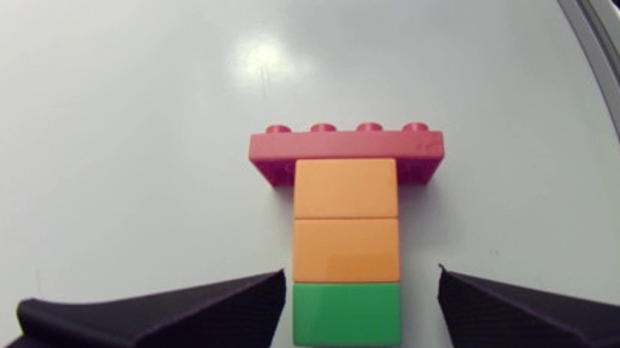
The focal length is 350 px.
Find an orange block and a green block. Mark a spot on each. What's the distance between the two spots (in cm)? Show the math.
Orange block: pixel (347, 249), depth ≈ 11.0 cm
Green block: pixel (347, 313), depth ≈ 10.4 cm
Difference across the image ≈ 1.9 cm
Depth difference = 11.0 - 10.4 = 0.6 cm
Total distance = √(difference across the image² + depth difference²) = √(1.9² + 0.6²) = 2.0 cm
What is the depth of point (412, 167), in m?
0.129
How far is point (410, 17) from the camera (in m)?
0.164
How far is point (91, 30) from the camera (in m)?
0.171
